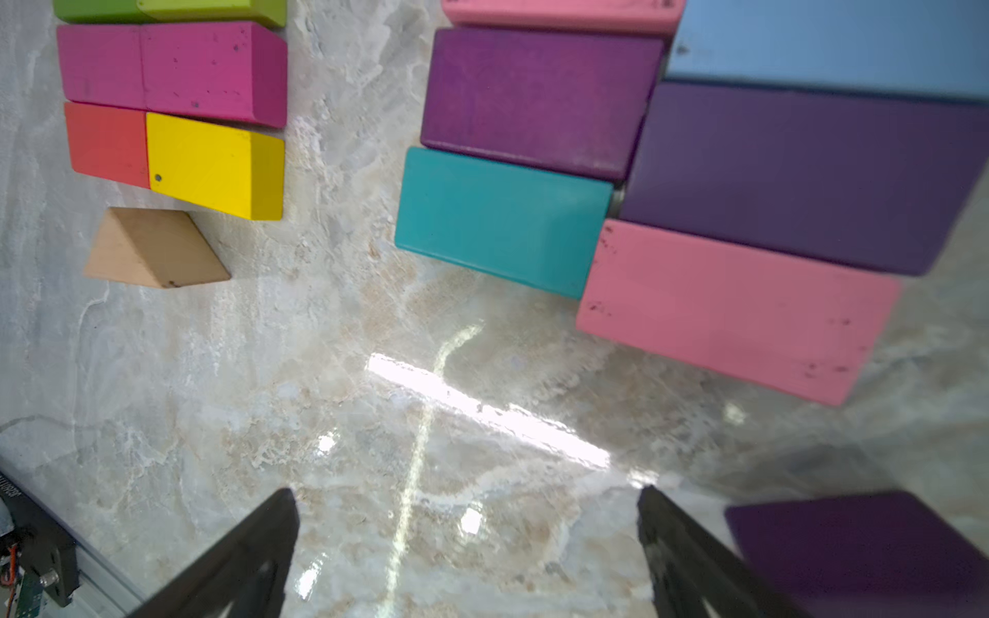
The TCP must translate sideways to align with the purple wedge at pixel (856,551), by 3.5 in to the right.
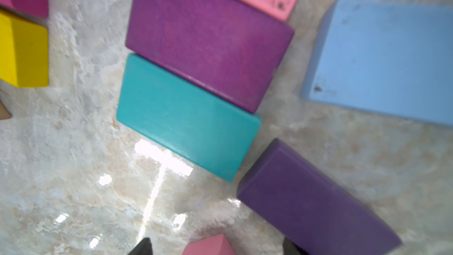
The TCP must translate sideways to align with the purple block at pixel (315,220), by 1.6 in to the right.
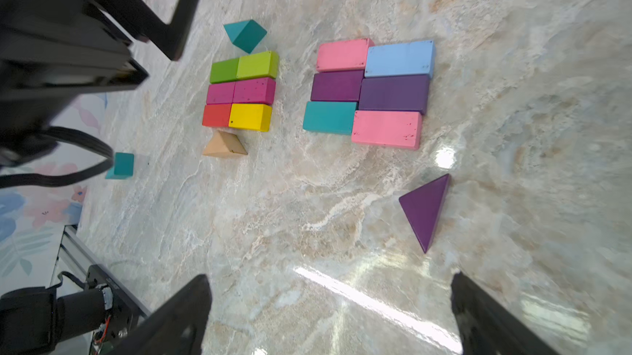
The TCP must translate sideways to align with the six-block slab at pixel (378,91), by 1.6 in to the right.
